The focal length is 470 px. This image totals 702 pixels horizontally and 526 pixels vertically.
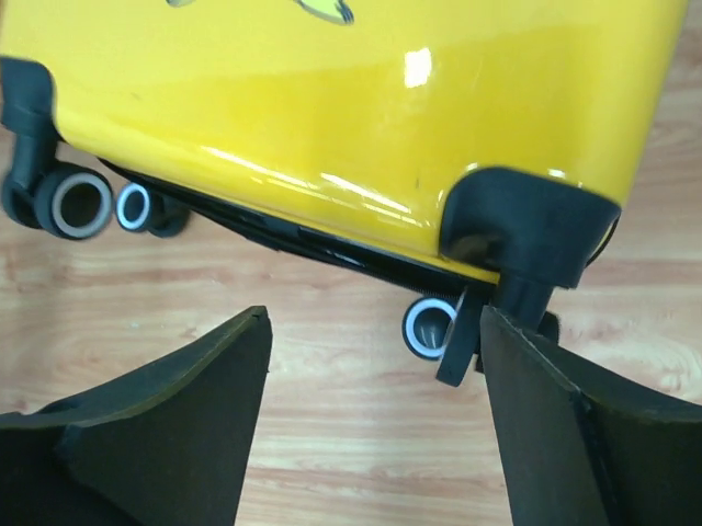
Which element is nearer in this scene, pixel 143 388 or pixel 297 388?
pixel 143 388

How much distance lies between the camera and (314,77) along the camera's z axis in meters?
0.224

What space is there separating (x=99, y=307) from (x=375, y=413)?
0.351 meters

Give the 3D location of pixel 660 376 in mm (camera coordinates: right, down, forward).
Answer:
(246, 90, 359)

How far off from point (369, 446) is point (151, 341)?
0.269 m

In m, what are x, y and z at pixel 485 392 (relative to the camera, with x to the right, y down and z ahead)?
(0.118, 0.114, 0.406)

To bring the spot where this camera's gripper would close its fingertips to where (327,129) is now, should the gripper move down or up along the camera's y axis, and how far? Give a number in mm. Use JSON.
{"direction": "up", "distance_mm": 80}

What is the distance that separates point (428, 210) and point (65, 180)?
268 millimetres

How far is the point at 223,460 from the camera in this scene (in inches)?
4.17

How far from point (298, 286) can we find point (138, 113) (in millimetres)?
246

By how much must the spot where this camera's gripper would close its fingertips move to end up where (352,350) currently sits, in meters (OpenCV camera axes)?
(0.000, 0.066, 0.301)

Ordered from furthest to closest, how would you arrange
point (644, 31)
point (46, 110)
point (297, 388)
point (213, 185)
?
point (297, 388) → point (46, 110) → point (213, 185) → point (644, 31)

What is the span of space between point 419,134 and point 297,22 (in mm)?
84

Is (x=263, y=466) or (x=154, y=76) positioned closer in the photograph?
(x=154, y=76)

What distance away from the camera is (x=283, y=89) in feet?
0.755

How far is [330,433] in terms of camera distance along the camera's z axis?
454 mm

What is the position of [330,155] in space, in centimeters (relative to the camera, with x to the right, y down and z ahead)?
(-0.9, -5.1, 22.2)

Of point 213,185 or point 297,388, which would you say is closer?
point 213,185

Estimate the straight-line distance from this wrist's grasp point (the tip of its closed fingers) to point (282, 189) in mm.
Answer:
105

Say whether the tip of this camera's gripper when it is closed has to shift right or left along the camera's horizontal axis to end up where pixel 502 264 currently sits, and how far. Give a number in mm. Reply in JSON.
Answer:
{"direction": "right", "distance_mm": 64}

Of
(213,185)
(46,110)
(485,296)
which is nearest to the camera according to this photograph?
(485,296)

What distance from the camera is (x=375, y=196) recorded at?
0.708 feet

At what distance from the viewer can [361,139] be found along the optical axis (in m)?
0.217

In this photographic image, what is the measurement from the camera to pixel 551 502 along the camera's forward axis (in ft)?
0.278

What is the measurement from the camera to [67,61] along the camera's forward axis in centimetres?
28.0

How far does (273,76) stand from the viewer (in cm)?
23.2

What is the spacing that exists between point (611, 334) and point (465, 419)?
14.2 centimetres
